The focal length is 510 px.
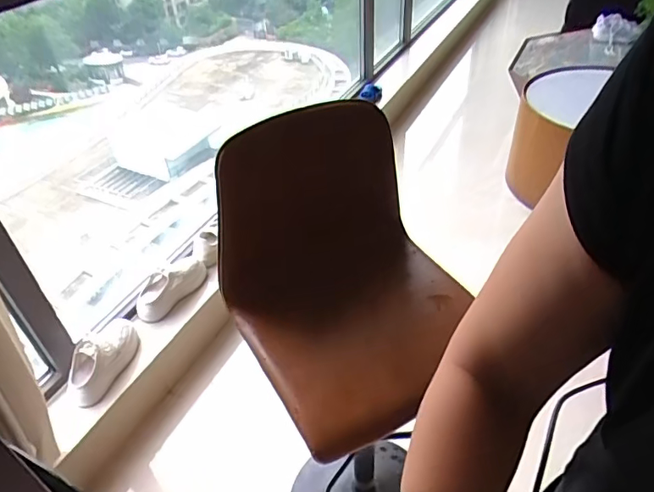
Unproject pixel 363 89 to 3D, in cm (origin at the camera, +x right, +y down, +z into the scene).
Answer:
(20.6, -87.4, 286.0)

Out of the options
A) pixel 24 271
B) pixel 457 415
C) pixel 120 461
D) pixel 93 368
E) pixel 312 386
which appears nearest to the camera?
pixel 457 415

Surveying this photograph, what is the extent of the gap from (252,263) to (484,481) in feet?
2.102

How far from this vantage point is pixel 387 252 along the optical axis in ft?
3.292

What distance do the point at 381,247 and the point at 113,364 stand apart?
902 mm

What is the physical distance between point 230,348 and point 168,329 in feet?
0.792

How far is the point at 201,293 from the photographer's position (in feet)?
5.785

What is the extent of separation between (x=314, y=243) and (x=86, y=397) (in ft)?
2.878

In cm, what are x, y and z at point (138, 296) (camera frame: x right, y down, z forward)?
(-60.0, 16.0, 162.8)

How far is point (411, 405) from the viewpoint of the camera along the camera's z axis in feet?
2.498

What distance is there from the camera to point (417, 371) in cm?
78.2

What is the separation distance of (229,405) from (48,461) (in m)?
0.827

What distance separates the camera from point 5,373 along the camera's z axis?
101.3cm

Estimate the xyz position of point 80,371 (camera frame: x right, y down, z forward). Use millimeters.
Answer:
(-676, 344, 1400)

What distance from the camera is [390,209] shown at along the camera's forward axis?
3.181ft

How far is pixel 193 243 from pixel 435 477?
1.547 m

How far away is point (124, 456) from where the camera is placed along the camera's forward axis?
1.547 metres

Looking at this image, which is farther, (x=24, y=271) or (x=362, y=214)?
(x=24, y=271)

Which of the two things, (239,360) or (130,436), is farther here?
(239,360)

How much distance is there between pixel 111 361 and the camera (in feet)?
4.726

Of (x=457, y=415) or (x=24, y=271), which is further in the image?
(x=24, y=271)

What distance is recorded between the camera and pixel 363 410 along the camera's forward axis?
0.747 m

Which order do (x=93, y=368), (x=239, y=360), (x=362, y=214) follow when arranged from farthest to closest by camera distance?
(x=239, y=360)
(x=93, y=368)
(x=362, y=214)
